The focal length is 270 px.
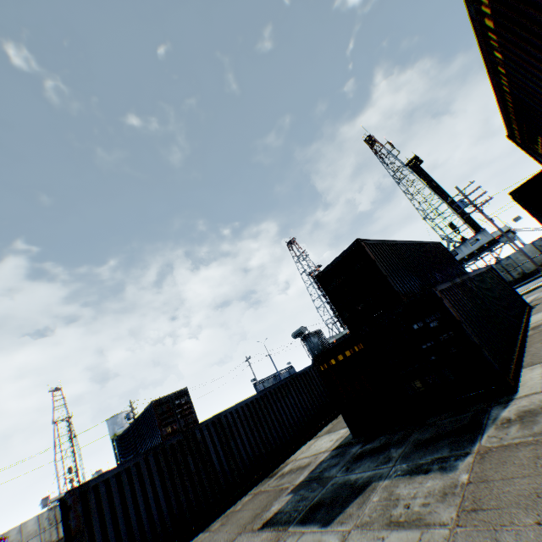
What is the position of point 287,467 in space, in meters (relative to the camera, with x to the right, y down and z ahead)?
(0.65, 7.75, 10.72)

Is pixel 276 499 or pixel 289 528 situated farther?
pixel 276 499

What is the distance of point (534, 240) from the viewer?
31.8m

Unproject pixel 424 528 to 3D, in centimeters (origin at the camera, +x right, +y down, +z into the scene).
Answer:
(221, 371, 390)

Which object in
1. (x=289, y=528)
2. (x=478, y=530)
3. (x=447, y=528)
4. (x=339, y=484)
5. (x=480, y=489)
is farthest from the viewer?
(x=339, y=484)

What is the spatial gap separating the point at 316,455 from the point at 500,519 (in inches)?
309

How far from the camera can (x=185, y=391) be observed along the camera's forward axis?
19891mm

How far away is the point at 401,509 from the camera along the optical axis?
4.57 m

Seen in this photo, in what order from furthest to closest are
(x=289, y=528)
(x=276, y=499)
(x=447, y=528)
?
1. (x=276, y=499)
2. (x=289, y=528)
3. (x=447, y=528)

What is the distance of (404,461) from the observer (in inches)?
241

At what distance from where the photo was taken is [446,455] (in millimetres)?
5422

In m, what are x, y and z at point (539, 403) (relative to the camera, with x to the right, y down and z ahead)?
(5.36, 2.64, 5.40)

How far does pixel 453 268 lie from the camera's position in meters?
16.8

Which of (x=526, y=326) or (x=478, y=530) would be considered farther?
(x=526, y=326)

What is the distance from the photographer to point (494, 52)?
15.4 feet

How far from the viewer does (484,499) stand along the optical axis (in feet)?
12.6

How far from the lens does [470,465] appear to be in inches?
186

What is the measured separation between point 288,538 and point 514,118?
36.8 feet

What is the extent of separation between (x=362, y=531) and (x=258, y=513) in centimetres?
450

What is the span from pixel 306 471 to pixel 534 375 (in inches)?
281

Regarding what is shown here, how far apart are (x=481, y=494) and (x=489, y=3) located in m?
6.83

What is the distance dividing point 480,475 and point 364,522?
2.11m

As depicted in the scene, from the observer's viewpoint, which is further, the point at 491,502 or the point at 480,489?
the point at 480,489
